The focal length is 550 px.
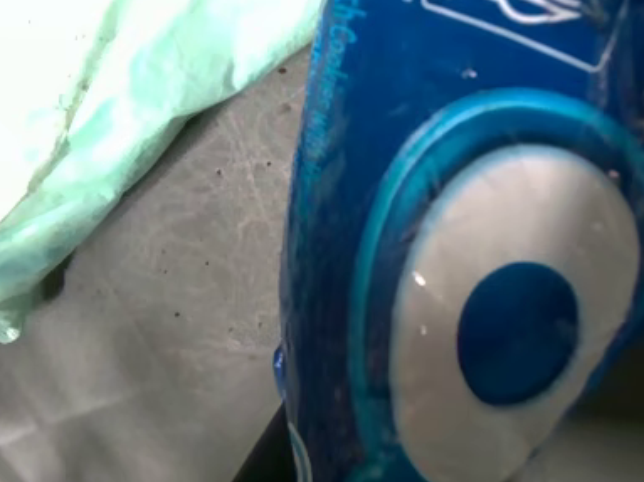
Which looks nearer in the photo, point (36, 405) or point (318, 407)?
point (318, 407)

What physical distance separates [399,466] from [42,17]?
67 mm

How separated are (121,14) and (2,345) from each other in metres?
0.09

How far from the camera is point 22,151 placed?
0.246ft

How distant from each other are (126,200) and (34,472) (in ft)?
0.27

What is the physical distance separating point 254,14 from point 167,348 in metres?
0.07

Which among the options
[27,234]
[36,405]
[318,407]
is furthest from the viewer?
[36,405]

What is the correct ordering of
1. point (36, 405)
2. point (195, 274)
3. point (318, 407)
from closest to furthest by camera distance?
point (318, 407) < point (195, 274) < point (36, 405)

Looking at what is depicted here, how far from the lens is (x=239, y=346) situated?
10.9 centimetres

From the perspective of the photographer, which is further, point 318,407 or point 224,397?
point 224,397

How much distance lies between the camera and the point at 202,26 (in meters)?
0.07

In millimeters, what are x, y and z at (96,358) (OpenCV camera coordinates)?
(-48, 25, 118)

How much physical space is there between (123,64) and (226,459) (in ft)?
0.29

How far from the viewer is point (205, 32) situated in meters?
0.07

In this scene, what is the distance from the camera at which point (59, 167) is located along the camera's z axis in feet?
0.25

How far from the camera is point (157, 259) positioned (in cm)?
10.5

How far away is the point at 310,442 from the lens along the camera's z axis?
0.07 meters

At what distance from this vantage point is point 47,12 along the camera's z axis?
6.4 centimetres

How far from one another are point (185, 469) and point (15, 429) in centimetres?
4.3

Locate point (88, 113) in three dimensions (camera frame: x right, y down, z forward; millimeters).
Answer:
(-31, -17, 72)

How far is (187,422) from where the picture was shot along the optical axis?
4.71 inches

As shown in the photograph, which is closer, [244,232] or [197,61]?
[197,61]

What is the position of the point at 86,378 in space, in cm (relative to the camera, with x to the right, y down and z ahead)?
(-5.1, 3.0, 12.1)
